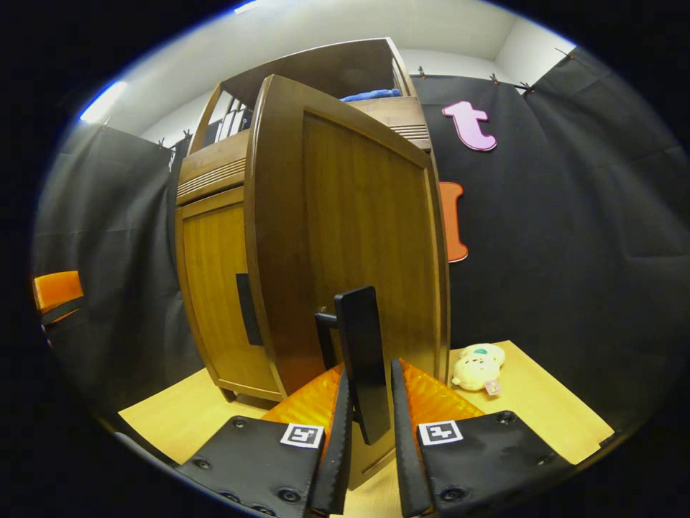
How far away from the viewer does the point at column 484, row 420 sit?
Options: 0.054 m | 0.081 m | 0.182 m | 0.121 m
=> 0.054 m
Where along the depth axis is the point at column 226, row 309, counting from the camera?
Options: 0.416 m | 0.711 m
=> 0.416 m
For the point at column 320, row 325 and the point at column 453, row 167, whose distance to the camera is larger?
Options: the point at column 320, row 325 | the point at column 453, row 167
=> the point at column 453, row 167
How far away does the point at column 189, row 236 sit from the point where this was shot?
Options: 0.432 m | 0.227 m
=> 0.432 m
